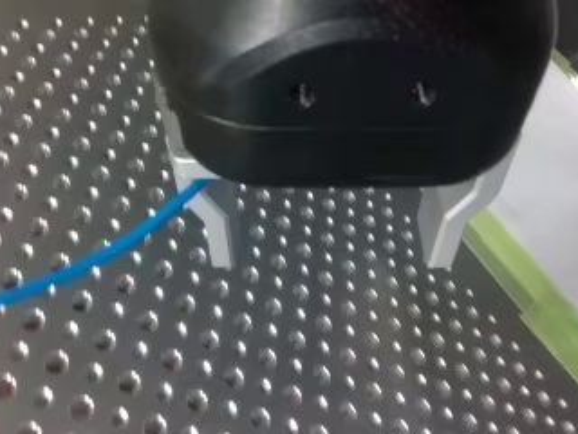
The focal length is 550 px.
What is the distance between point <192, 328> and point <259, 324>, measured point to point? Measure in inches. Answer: roughly 1.3 inches
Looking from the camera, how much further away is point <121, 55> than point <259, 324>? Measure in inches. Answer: roughly 3.0 inches
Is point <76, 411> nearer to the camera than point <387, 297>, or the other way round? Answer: point <76, 411>
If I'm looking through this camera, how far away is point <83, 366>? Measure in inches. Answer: roughly 8.4 inches
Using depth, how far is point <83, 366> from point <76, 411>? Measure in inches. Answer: roughly 0.7 inches
